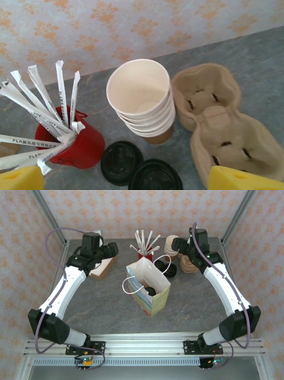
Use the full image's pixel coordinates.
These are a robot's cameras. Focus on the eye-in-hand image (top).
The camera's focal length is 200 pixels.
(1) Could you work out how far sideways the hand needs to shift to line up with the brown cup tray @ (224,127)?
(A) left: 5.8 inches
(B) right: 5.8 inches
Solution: B
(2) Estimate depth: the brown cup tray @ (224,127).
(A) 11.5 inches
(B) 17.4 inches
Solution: A
